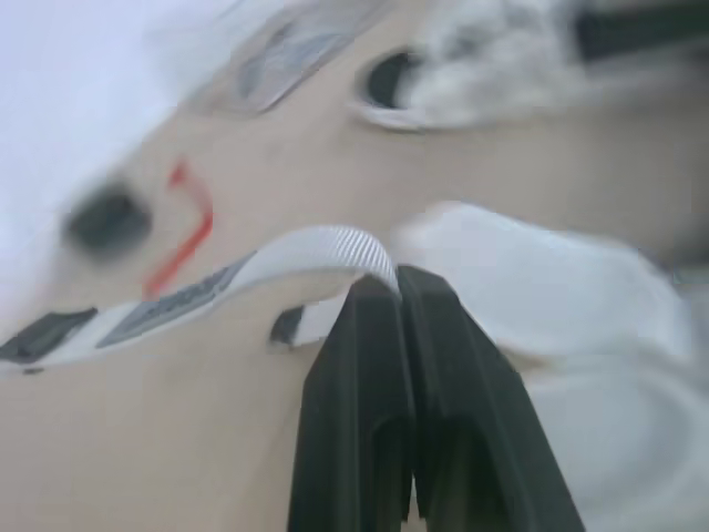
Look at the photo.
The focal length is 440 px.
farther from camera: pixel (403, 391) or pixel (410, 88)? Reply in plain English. Of the pair pixel (403, 391) and pixel (410, 88), the one farther out is pixel (410, 88).
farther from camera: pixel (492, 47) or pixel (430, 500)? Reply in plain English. Of the pair pixel (492, 47) and pixel (430, 500), the one farther out is pixel (492, 47).
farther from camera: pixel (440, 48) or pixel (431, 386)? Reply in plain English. Of the pair pixel (440, 48) and pixel (431, 386), the one farther out is pixel (440, 48).
